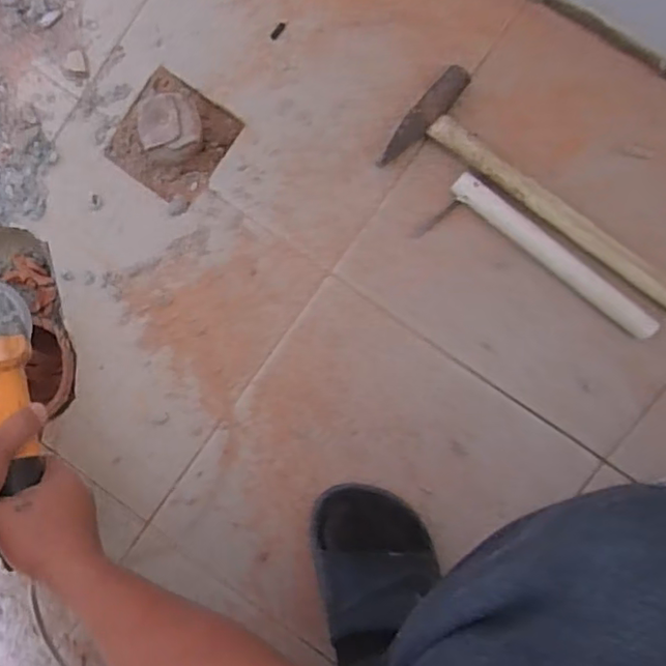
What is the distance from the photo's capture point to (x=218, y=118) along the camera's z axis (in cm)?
62.5

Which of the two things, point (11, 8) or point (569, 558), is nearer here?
point (569, 558)

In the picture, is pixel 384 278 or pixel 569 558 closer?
pixel 569 558

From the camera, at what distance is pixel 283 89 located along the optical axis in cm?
62.3

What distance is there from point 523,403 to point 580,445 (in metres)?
0.059

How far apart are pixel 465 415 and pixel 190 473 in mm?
265

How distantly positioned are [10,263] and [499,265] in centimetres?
48.6

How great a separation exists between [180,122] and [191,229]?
0.097 metres

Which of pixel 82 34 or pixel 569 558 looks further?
pixel 82 34

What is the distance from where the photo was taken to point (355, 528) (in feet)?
1.878

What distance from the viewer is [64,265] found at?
59.0 cm

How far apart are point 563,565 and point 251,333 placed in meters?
0.411

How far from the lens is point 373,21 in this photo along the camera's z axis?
24.97 inches

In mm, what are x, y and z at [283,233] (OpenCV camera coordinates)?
(-54, -93, 616)

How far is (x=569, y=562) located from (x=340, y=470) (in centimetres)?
38.7

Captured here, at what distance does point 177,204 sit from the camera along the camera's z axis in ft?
1.991

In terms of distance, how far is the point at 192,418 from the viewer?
59.8 centimetres

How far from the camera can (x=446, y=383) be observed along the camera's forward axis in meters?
0.628

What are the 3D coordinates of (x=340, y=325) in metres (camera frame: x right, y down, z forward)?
(-0.001, -0.005, 0.613)

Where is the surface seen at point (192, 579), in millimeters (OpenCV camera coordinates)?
(-142, 246, 599)

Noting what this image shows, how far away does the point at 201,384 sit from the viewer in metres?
0.602
